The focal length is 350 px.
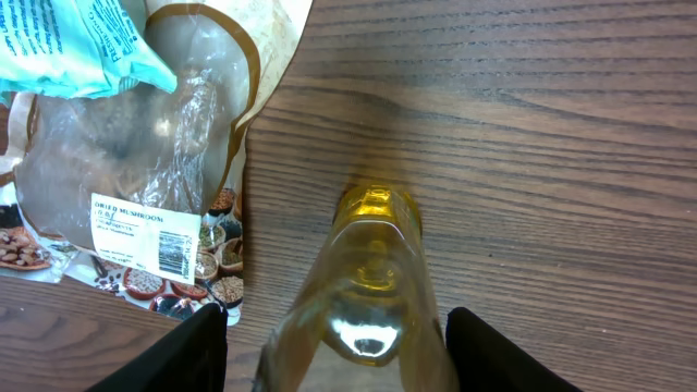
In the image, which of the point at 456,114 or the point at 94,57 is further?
the point at 456,114

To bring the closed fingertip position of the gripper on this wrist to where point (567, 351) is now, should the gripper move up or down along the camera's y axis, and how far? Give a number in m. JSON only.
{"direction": "down", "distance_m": 0.051}

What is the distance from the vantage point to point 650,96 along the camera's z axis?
159mm

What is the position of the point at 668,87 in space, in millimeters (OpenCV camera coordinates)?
(145, -48, 157)

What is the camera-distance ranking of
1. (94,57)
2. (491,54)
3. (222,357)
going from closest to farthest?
(222,357) < (94,57) < (491,54)

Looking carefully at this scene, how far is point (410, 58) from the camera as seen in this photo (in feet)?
0.554

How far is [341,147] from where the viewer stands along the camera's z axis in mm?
183

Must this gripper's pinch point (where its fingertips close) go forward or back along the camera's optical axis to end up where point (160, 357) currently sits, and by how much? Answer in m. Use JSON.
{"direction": "back", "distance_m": 0.032}

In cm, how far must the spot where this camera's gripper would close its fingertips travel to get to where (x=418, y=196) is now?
10.3

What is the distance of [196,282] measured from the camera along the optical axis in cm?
17.6

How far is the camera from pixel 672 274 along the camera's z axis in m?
0.176

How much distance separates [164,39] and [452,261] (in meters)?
0.179

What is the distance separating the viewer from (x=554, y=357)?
0.194 m

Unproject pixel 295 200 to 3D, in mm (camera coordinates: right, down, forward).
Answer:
(-27, 4, 194)

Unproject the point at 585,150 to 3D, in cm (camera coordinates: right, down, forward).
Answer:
(11.5, -2.1, 16.8)

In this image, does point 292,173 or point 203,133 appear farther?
point 292,173

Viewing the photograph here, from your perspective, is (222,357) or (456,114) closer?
(222,357)

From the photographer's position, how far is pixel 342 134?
182 millimetres

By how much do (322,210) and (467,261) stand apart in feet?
0.270

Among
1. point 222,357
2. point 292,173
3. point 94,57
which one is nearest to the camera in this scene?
point 222,357

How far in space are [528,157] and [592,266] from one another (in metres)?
0.067

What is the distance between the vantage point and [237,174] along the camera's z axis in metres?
0.178

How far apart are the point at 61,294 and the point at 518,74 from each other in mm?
304

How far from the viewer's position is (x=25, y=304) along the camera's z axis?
9.36 inches

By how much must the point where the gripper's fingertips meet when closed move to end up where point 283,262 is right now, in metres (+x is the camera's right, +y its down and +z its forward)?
(-0.035, 0.005, 0.109)

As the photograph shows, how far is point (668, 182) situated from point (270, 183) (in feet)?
0.643

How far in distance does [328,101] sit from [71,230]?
14.0 cm
